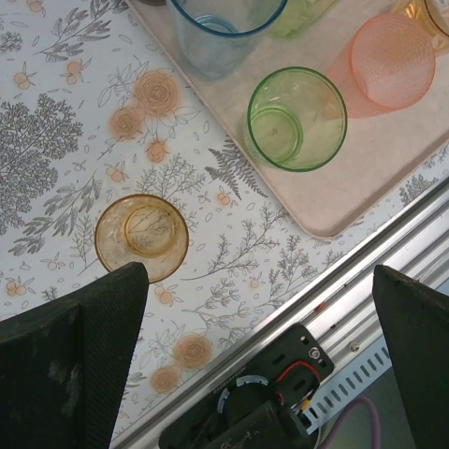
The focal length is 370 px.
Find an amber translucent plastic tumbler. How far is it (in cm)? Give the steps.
Position in the image: (383, 70)
Edges: (363, 25), (404, 107)
Size in pixels = √((404 − 363)² + (107 − 25)²) = 92 px
True size ≈ 7.3 cm
Distance from the camera = focal length × true size / size in pixels = 370 × 7.3 / 92 = 29.4 cm
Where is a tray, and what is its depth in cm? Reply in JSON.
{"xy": [326, 198], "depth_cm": 39.8}
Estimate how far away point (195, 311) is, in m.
0.385
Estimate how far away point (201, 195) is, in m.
0.375
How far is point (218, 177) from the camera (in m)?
0.377
